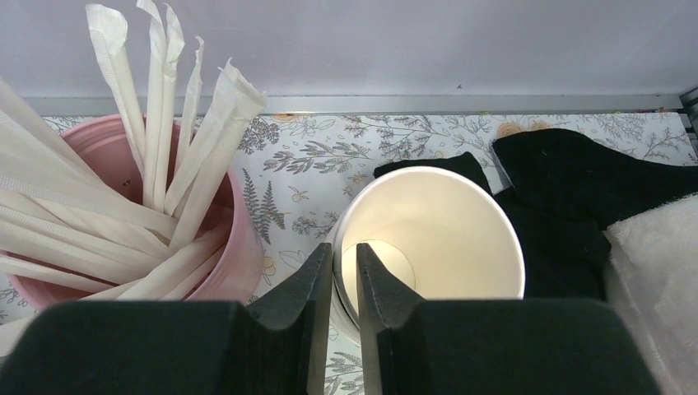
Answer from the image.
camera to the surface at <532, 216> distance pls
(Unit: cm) roughly 31.5 cm
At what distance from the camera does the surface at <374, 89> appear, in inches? roughly 15.7 in
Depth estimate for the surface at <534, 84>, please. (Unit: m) roughly 0.423 m
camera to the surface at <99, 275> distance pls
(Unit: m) roughly 0.180 m
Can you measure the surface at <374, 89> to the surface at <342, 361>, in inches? roughly 11.1 in
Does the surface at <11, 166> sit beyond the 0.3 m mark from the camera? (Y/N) N
